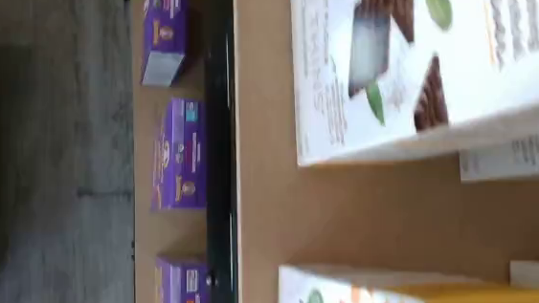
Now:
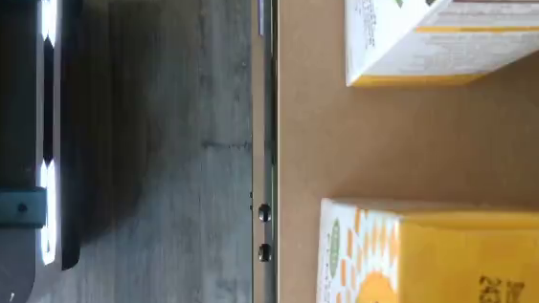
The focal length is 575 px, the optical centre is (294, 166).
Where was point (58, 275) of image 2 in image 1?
out of view
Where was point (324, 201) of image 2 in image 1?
[282, 267]
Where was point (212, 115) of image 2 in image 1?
[88, 162]
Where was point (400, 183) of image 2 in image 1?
[344, 248]
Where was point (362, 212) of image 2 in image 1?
[363, 290]
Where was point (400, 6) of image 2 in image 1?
[382, 124]
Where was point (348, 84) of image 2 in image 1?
[300, 164]
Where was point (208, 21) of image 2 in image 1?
[84, 67]
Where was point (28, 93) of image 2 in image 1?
out of view
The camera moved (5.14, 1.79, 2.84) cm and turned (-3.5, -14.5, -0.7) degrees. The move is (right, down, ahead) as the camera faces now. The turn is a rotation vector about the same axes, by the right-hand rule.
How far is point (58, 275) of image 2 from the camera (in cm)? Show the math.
In image 1: out of view, so can't triangulate
Estimated depth ~ 71.9 cm
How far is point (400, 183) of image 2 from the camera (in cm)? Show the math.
In image 1: (344, 248)
Lens distortion: small
With the camera's turn undone = (344, 248) rotated by (3.5, 14.5, 0.7) degrees = (496, 217)
Disparity in x = 496 - 400 = 96 px
Pixels from centre = 496 - 294 = 202 px
Depth = (focal length * move right - pixels from centre * move ahead) / disparity = (575 * 5.14 - 202 * 2.84) / 96 = (2955.5 - 573.68) / 96 = 2381.82 / 96 = 24.8 cm
